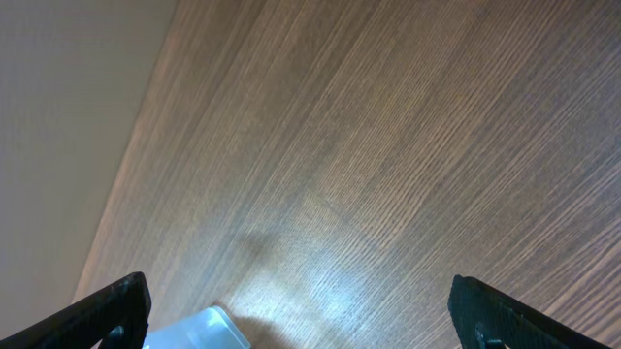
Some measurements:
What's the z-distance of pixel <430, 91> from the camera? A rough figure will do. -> 11 inches.
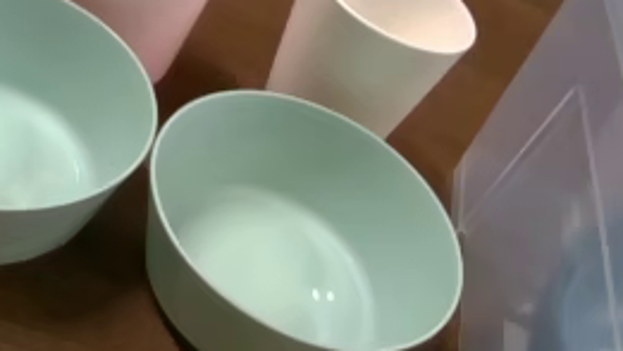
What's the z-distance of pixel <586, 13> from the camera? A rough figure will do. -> 12 inches.
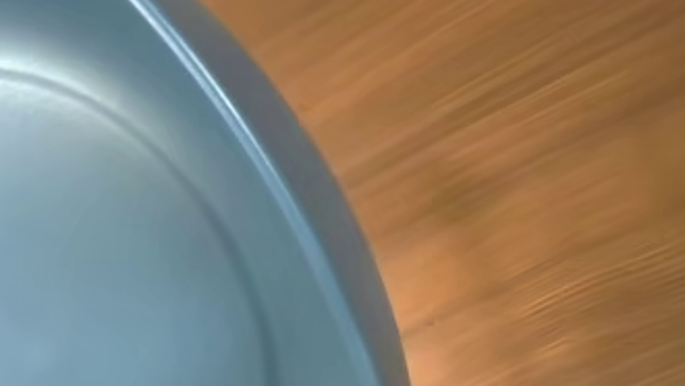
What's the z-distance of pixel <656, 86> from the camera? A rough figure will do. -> 14 inches.
